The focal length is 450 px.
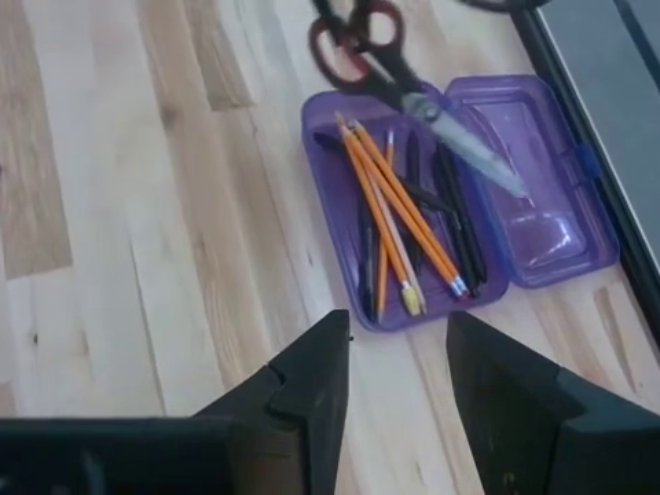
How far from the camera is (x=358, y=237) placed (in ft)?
1.31

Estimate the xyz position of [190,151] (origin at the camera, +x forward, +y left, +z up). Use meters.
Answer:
(0.400, 0.122, 0.084)

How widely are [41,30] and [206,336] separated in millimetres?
311

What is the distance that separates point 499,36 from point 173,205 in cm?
40.0

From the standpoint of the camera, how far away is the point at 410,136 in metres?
0.43

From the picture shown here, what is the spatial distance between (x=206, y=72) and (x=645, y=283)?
1.543ft

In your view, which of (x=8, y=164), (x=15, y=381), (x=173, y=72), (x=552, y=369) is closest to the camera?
(x=552, y=369)

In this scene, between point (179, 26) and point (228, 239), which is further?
point (179, 26)

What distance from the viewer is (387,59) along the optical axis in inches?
11.80

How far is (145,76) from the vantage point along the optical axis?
0.41 metres

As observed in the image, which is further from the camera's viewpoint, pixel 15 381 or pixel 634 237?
pixel 634 237

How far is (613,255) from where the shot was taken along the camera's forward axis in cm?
42.3

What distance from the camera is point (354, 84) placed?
0.30 meters

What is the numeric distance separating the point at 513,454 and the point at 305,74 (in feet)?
1.40

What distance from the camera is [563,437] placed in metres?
0.06

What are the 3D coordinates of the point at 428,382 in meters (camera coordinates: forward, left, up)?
(0.374, -0.084, -0.115)

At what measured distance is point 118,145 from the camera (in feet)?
1.29
